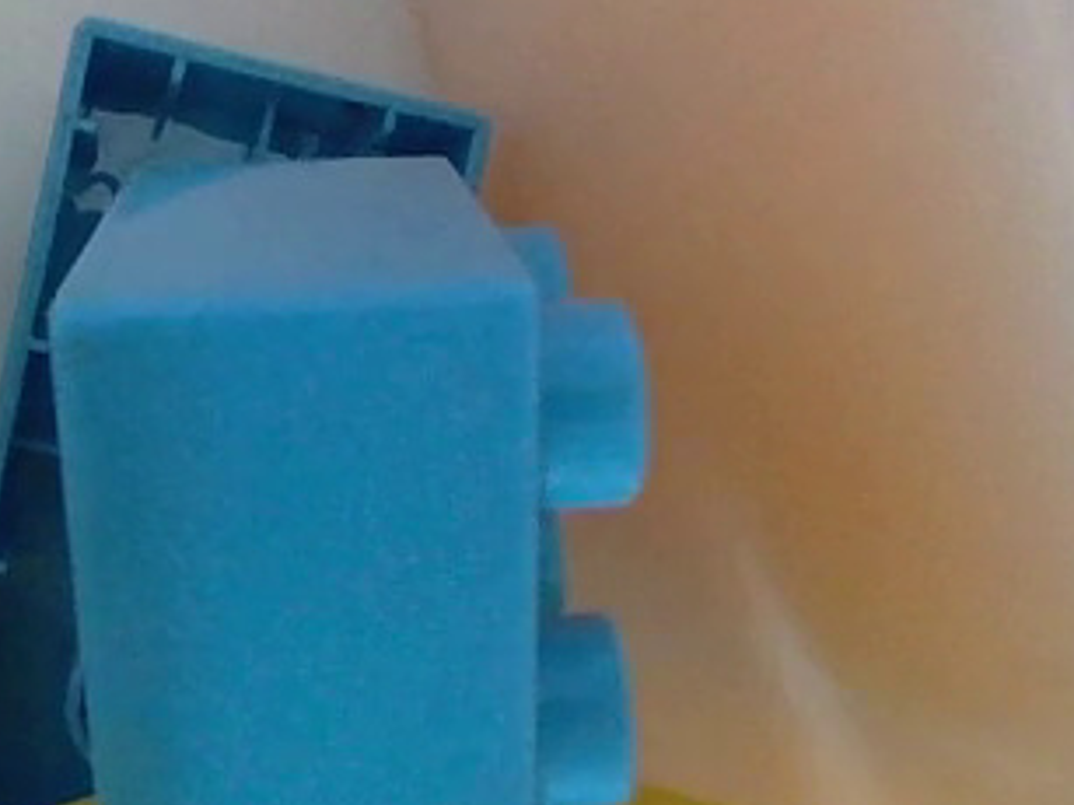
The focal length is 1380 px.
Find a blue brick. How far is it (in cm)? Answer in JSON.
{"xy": [288, 642], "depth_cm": 5.7}
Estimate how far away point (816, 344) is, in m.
0.08
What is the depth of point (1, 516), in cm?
10.2
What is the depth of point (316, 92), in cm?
10.2
